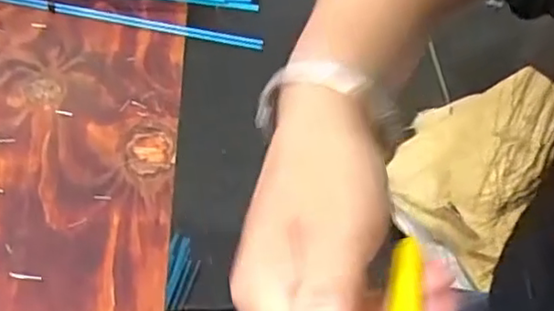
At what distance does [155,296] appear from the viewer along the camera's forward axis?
358mm

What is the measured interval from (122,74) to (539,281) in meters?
0.352

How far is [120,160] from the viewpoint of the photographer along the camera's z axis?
42.0 cm

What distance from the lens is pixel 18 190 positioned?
15.51 inches

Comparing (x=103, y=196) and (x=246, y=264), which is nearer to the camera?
(x=246, y=264)

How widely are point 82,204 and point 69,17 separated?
20.3 cm

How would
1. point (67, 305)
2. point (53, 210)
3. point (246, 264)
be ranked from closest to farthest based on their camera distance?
point (246, 264), point (67, 305), point (53, 210)

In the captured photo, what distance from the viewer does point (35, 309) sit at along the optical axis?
1.114 feet

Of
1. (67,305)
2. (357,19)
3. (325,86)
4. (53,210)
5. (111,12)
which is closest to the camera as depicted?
(325,86)

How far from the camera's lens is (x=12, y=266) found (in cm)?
35.6

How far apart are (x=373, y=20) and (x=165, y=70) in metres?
0.223

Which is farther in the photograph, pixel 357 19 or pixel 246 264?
pixel 357 19

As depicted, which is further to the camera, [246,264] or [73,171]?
[73,171]

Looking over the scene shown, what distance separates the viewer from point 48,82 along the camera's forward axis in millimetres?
467

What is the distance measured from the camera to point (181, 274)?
47.24 inches

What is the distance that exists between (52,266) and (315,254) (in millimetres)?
212

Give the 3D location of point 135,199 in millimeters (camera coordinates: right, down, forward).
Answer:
(-90, 28, 399)

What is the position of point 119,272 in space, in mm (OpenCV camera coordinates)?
(-92, 68, 365)

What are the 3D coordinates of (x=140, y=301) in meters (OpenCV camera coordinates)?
(-0.077, 0.083, 0.355)

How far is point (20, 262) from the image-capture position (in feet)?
1.177

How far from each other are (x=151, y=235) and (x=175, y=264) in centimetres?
83.5

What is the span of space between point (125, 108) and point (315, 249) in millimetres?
282

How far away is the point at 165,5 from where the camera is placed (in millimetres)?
540
